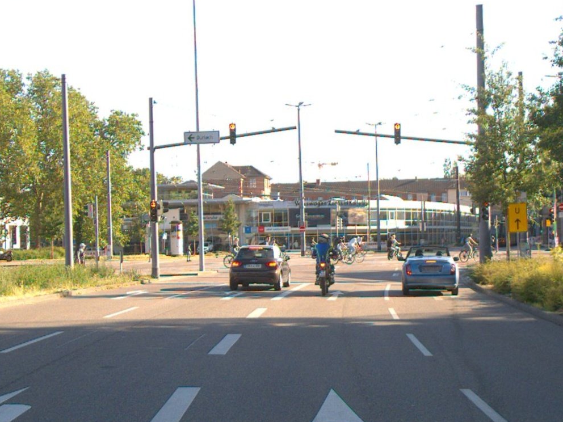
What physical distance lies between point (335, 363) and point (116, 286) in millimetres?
19481

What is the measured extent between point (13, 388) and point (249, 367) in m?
3.06

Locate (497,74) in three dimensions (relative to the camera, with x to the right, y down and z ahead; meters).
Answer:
(7.01, -4.24, 30.11)

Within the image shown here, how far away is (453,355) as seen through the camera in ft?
41.9

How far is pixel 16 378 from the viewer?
34.5 ft

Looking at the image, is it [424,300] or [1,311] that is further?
[424,300]

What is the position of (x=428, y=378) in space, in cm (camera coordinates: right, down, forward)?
(169, 184, 1055)

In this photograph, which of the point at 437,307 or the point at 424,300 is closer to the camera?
the point at 437,307

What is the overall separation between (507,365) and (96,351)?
5.77 meters

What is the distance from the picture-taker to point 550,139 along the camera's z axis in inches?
763

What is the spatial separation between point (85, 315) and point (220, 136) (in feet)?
65.7

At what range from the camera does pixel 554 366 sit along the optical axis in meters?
11.7

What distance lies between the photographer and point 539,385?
10115mm

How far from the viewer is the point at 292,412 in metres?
8.44

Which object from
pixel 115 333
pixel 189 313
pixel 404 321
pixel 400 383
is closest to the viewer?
pixel 400 383

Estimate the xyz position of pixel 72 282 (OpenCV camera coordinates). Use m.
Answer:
(-6.46, 2.11, 28.16)

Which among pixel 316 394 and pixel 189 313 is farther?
pixel 189 313

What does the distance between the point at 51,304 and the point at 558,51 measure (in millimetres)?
13068

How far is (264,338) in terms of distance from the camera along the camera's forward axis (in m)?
14.9

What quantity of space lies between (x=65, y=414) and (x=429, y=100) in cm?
3279

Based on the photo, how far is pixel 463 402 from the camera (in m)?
8.97

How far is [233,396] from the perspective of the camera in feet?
30.8

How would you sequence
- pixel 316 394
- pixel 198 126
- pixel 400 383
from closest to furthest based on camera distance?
pixel 316 394
pixel 400 383
pixel 198 126
